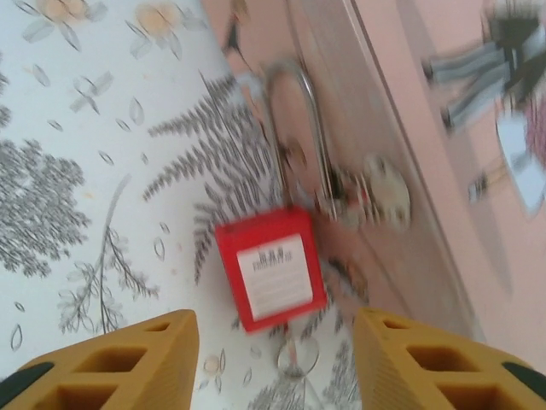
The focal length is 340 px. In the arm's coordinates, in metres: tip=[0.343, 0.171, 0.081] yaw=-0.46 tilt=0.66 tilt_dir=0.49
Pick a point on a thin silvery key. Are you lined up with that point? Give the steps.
Thin silvery key: pixel (297, 354)
Where the gripper would land, going straight down: (228, 295)
Gap right in the picture ≈ 0.043 m
Gap up in the picture ≈ -0.038 m
Picture right, in the arm's axes = (cos(yaw), sin(yaw)) = (cos(-0.46), sin(-0.46)) = (0.896, -0.444)
Picture up, in the arm's axes = (-sin(yaw), cos(yaw)) = (0.444, 0.896)
Move = gap right × picture right + gap up × picture up = 0.043 × (0.896, -0.444) + (-0.038) × (0.444, 0.896) = (0.022, -0.053) m
Target = tip + move = (0.343, 0.171) + (0.022, -0.053) = (0.365, 0.118) m
Distance to move = √(0.022² + (-0.053)²) = 0.057 m
Lined up (within 0.02 m)? 0.057 ≥ 0.02, so no
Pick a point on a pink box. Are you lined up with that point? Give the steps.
Pink box: pixel (409, 154)
Where the gripper would land, going straight down: (228, 295)
Gap right in the picture ≈ 0.032 m
Gap up in the picture ≈ 0.048 m
Picture right, in the arm's axes = (cos(yaw), sin(yaw)) = (cos(-0.46), sin(-0.46)) = (0.896, -0.444)
Picture up, in the arm's axes = (-sin(yaw), cos(yaw)) = (0.444, 0.896)
Move = gap right × picture right + gap up × picture up = 0.032 × (0.896, -0.444) + 0.048 × (0.444, 0.896) = (0.050, 0.029) m
Target = tip + move = (0.343, 0.171) + (0.050, 0.029) = (0.393, 0.200) m
Distance to move = √(0.050² + 0.029²) = 0.058 m
Lined up (within 0.02 m)? 0.058 ≥ 0.02, so no
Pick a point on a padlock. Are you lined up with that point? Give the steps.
Padlock: pixel (270, 278)
Where the gripper would land, going straight down: (228, 295)
Gap right in the picture ≈ 0.017 m
Gap up in the picture ≈ 0.007 m
Picture right, in the arm's axes = (cos(yaw), sin(yaw)) = (cos(-0.46), sin(-0.46)) = (0.896, -0.444)
Picture up, in the arm's axes = (-sin(yaw), cos(yaw)) = (0.444, 0.896)
Move = gap right × picture right + gap up × picture up = 0.017 × (0.896, -0.444) + 0.007 × (0.444, 0.896) = (0.018, -0.001) m
Target = tip + move = (0.343, 0.171) + (0.018, -0.001) = (0.361, 0.170) m
Distance to move = √(0.018² + (-0.001)²) = 0.018 m
Lined up (within 0.02 m)? 0.018 < 0.02, so yes
